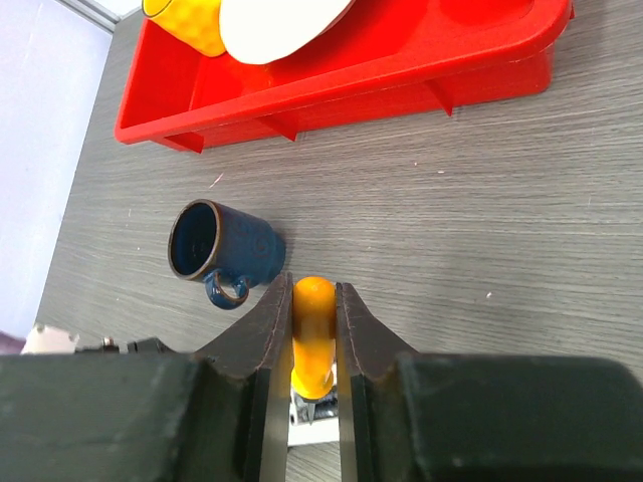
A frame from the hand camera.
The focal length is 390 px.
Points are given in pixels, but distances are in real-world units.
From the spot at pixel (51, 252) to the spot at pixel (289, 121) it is 61.5 cm.
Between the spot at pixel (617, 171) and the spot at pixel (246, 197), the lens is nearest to the spot at pixel (617, 171).
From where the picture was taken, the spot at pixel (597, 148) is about 22.0 cm away.
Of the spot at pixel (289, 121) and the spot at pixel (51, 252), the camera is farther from the spot at pixel (51, 252).
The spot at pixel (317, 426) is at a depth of 26.8 cm.
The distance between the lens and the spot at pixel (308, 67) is 37.9 cm.
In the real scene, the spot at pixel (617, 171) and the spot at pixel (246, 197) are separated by 30.0 cm, point to point.
